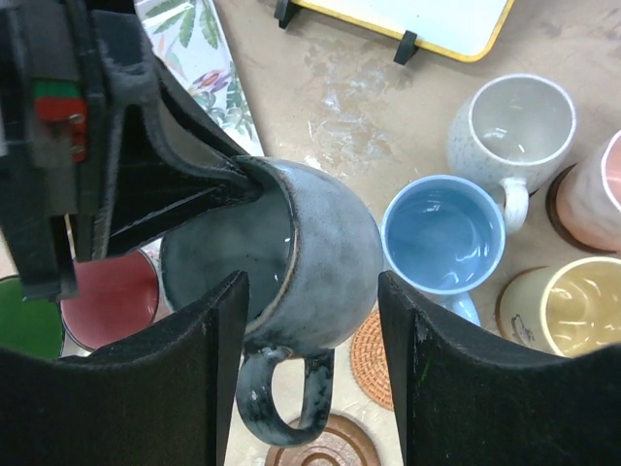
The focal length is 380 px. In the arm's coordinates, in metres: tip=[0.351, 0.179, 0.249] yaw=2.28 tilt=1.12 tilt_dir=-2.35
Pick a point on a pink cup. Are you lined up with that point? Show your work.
Pink cup: at (597, 194)
Going straight down, the gripper lands at: (314, 278)
Error right in the picture ≈ 0.183 m
Error up in the picture ≈ 0.072 m
Picture right, in the arm's axes = (cos(yaw), sin(yaw)) = (cos(2.28), sin(2.28)) = (-0.651, 0.759)
Picture up, in the arm's axes = (-sin(yaw), cos(yaw)) = (-0.759, -0.651)
Move = error right * picture right + error up * picture up = 0.183 * (-0.651, 0.759) + 0.072 * (-0.759, -0.651) = (-0.174, 0.092) m
Goal = tip + move = (0.351, 0.179) + (-0.174, 0.092) = (0.177, 0.271) m
Distance to move = sqrt((-0.174)^2 + 0.092^2) = 0.197 m
Lined up (within 0.02 m)? 0.197 >= 0.02, so no
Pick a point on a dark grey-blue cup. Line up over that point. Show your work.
Dark grey-blue cup: at (320, 262)
Going straight down, the gripper lands at: (314, 278)
Error right in the picture ≈ 0.004 m
Error up in the picture ≈ 0.006 m
Picture right, in the arm's axes = (cos(yaw), sin(yaw)) = (cos(2.28), sin(2.28)) = (-0.651, 0.759)
Picture up, in the arm's axes = (-sin(yaw), cos(yaw)) = (-0.759, -0.651)
Move = error right * picture right + error up * picture up = 0.004 * (-0.651, 0.759) + 0.006 * (-0.759, -0.651) = (-0.007, -0.001) m
Goal = tip + move = (0.351, 0.179) + (-0.007, -0.001) = (0.344, 0.178) m
Distance to move = sqrt((-0.007)^2 + (-0.001)^2) = 0.007 m
Lined up already (within 0.02 m)? 0.007 < 0.02, so yes
